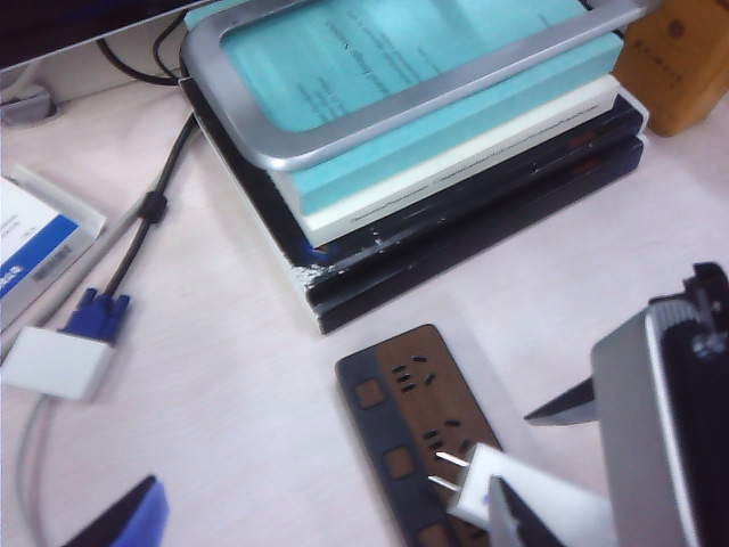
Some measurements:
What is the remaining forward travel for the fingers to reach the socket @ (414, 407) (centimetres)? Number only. 16.2
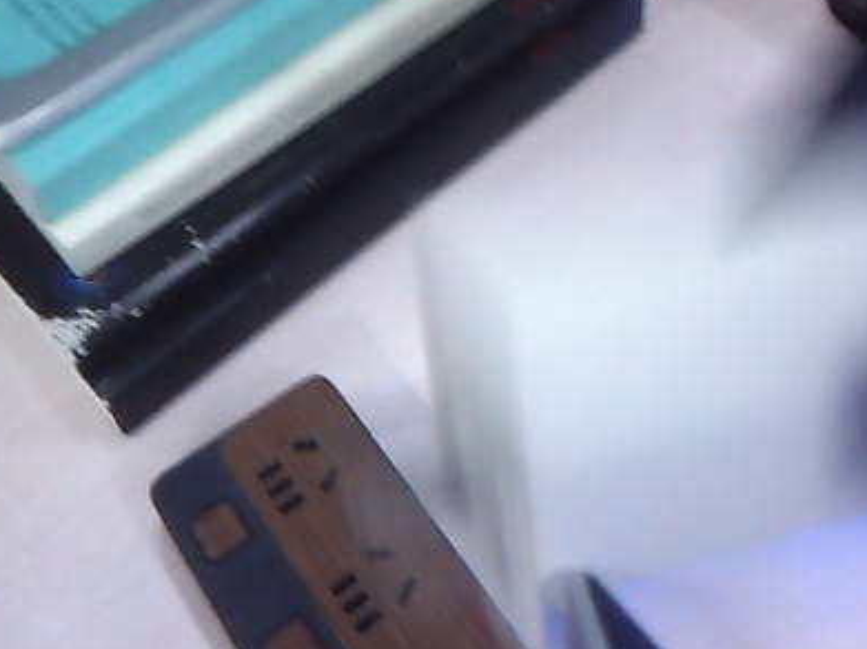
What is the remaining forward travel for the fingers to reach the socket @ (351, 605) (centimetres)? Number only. 14.0
